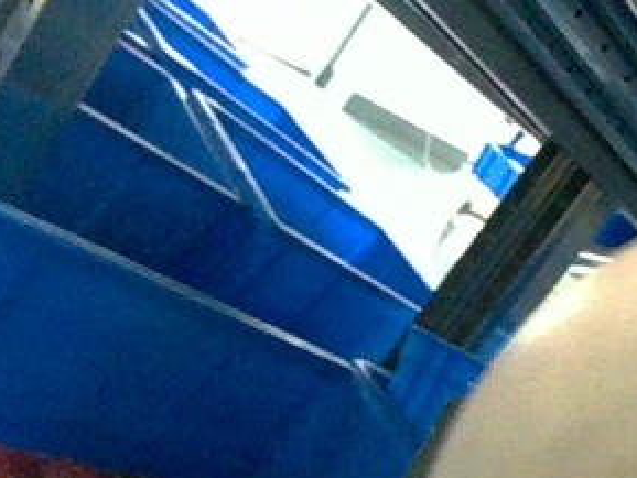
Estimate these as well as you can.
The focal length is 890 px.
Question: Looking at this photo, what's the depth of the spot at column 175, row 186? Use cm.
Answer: Roughly 86.4 cm.

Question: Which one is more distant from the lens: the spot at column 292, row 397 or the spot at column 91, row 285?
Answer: The spot at column 292, row 397.

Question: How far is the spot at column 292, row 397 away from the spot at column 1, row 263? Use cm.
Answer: Roughly 28.0 cm.

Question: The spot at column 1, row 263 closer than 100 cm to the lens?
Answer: Yes.

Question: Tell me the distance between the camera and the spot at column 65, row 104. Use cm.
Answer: Roughly 67.0 cm.

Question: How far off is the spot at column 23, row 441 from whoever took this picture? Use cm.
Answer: Roughly 62.6 cm.

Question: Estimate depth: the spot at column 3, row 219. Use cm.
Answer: Roughly 54.7 cm.

